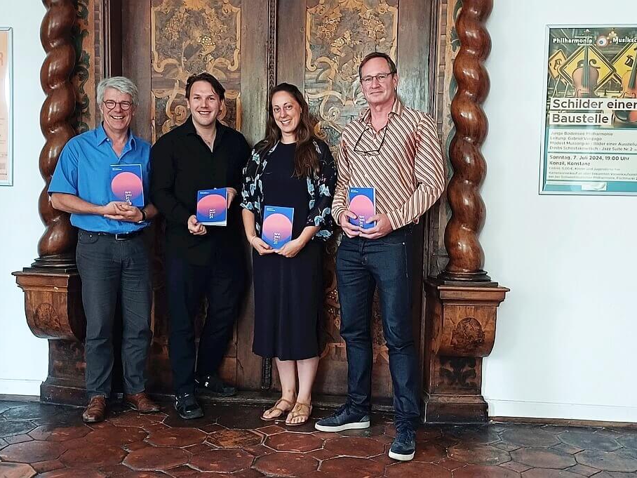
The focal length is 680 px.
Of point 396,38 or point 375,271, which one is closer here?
point 375,271

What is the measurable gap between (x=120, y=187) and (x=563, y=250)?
7.23ft

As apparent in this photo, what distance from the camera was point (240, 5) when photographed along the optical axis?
366 cm

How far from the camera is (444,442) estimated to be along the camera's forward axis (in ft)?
10.2

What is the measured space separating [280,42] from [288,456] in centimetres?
212

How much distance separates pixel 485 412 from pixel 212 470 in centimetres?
145

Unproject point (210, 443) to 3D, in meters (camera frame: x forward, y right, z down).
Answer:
(3.01, -0.48, 0.90)

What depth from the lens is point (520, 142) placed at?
342 cm

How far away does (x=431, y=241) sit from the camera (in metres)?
3.49

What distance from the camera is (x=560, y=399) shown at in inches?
137

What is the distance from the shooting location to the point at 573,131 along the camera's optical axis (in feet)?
11.2

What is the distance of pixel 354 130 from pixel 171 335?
4.46 ft

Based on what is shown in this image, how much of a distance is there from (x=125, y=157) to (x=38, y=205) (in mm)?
611

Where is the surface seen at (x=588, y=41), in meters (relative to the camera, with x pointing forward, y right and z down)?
(3.38, 1.33, -0.97)

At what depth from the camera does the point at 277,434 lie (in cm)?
314

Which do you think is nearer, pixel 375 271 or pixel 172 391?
pixel 375 271

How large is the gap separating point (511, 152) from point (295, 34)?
1.29 meters

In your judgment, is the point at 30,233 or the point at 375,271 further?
the point at 30,233

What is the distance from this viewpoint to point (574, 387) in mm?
3461

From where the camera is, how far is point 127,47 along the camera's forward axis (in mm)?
3725

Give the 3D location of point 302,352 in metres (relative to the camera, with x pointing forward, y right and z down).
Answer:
(3.24, -0.08, 0.54)
